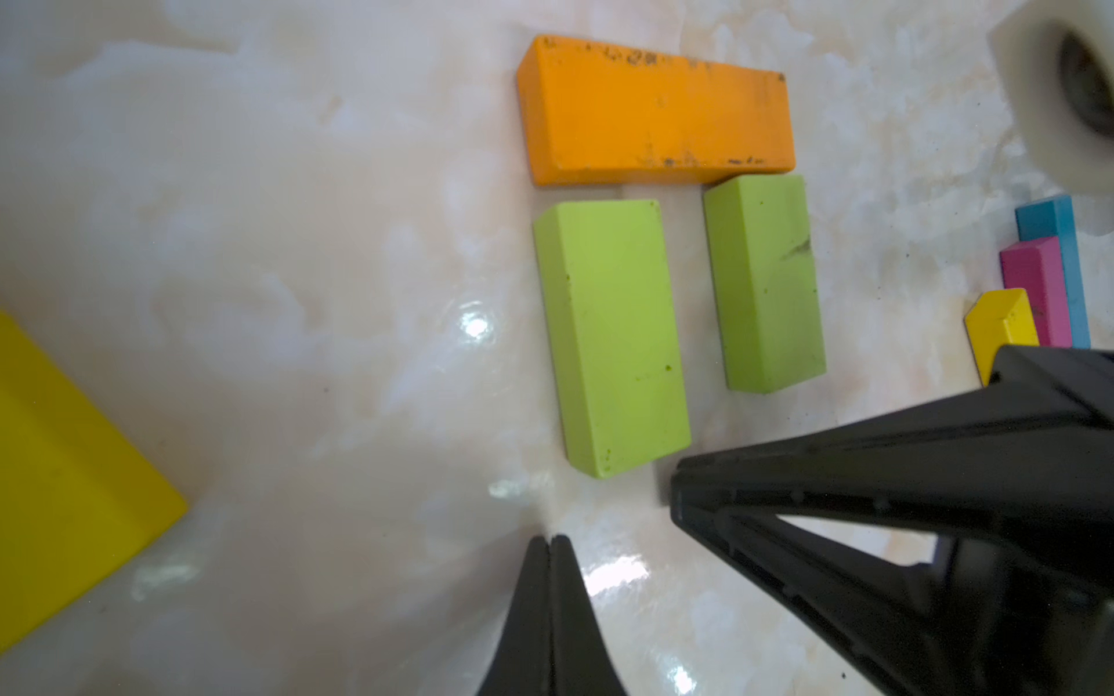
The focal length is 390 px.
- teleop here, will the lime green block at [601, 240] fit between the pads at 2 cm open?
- No.
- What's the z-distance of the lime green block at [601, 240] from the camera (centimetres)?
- 9 cm.
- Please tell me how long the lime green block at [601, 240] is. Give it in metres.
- 0.06 m.
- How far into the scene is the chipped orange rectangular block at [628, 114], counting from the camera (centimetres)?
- 10 cm.
